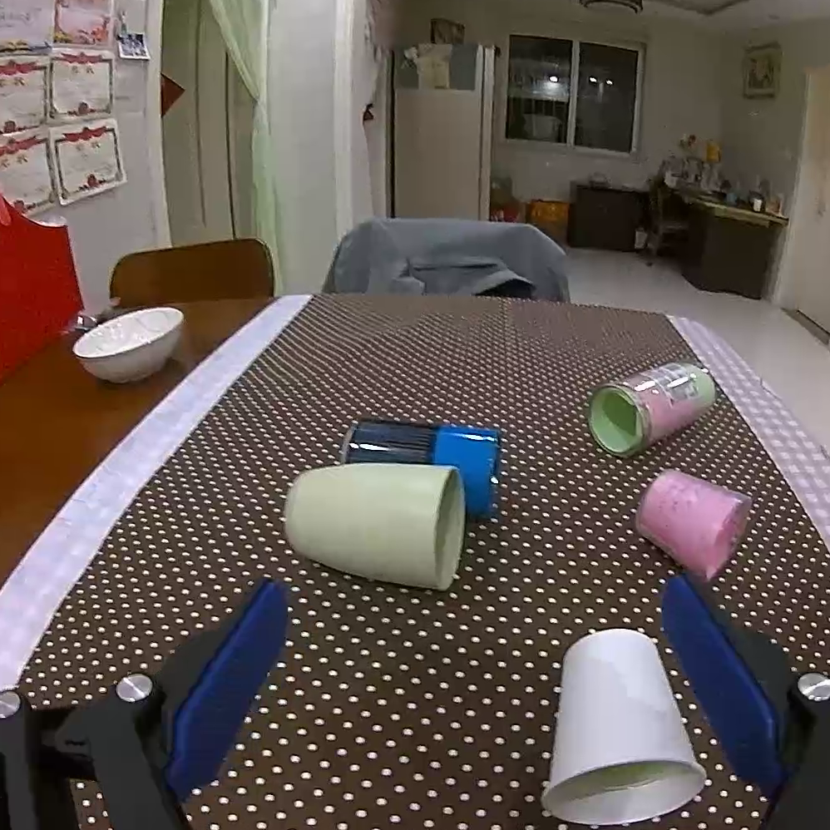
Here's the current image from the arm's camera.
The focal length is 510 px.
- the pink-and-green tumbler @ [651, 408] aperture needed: 2.5 inches
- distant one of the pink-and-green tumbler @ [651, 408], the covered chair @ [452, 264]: The covered chair
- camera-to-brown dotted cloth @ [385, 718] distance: 9.7 inches
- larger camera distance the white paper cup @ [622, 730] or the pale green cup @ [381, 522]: The pale green cup
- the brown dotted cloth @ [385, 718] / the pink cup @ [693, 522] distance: 9.0 inches
